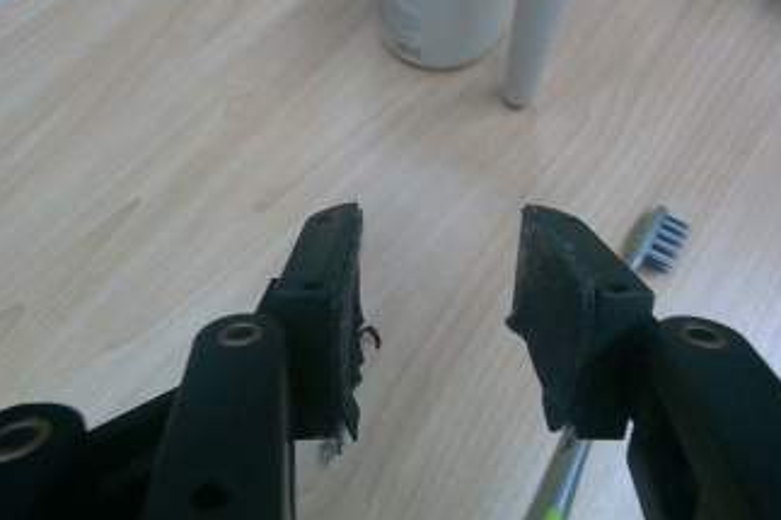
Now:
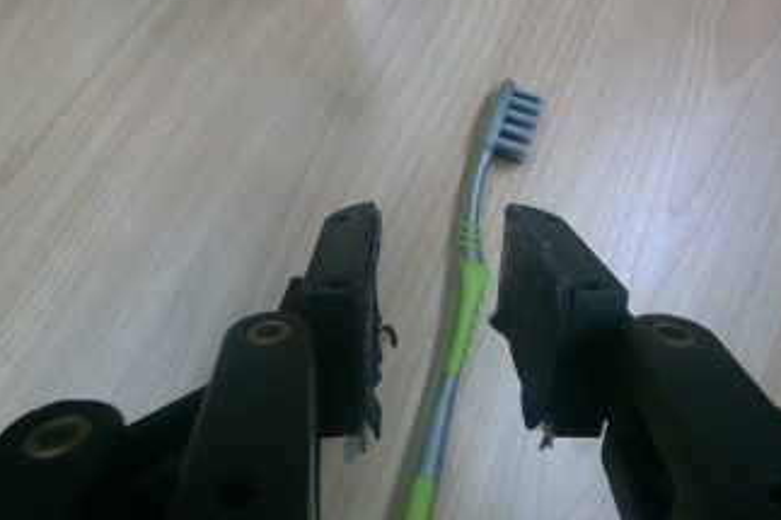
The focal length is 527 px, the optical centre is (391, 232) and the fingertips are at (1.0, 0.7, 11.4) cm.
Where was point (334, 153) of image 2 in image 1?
[511, 237]
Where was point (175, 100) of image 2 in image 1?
[394, 176]
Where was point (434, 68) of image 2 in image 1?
[599, 187]
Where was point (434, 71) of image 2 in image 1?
[599, 189]
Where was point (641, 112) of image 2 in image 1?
[775, 252]
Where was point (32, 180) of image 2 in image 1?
[280, 213]
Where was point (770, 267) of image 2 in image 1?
out of view
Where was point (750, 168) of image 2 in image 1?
out of view
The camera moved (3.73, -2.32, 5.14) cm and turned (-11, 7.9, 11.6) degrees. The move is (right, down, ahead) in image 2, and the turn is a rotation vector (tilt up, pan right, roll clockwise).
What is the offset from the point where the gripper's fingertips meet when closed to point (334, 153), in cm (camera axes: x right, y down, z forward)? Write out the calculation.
Same point in image 1: (511, 237)
Lens distortion: small
Without the rotation = (511, 237) rotated by (11, -7.9, -11.6) degrees = (427, 119)
Disparity in x = 427 - 334 = 93 px
Pixels from centre = 427 - 391 = 36 px
Depth = (focal length * move right - pixels from centre * move ahead) / disparity = (527 * 3.73 - 36 * 5.14) / 93 = (1965.71 - 185.04) / 93 = 1780.67 / 93 = 19.1 cm
Right of the camera = (x - centre x) * depth / focal length = (334 - 391) * 19.1 / 527 = -2.1 cm
Down from the camera = (y - centre y) * depth / focal length = (153 - 232) * 19.1 / 527 = -2.9 cm
Offset = (right, down, depth) - fingertips = (-2.1, -2.9, 19.1) - (1.0, 0.7, 11.4) = (-3.1, -3.6, 7.7) cm
Between the fingers? no
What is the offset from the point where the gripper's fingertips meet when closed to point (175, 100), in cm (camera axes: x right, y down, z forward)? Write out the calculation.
Same point in image 1: (394, 176)
Lens distortion: small
Without the rotation = (394, 176) rotated by (11, -7.9, -11.6) degrees = (297, 78)
Disparity in x = 297 - 175 = 122 px
Pixels from centre = 297 - 391 = -94 px
Depth = (focal length * move right - pixels from centre * move ahead) / disparity = (527 * 3.73 - (-94) * 5.14) / 122 = (1965.71 - (-483.16)) / 122 = 2448.87 / 122 = 20.1 cm
Right of the camera = (x - centre x) * depth / focal length = (175 - 391) * 20.1 / 527 = -8.2 cm
Down from the camera = (y - centre y) * depth / focal length = (100 - 232) * 20.1 / 527 = -5.0 cm
Offset = (right, down, depth) - fingertips = (-8.2, -5.0, 20.1) - (1.0, 0.7, 11.4) = (-9.2, -5.7, 8.7) cm
Between the fingers? no
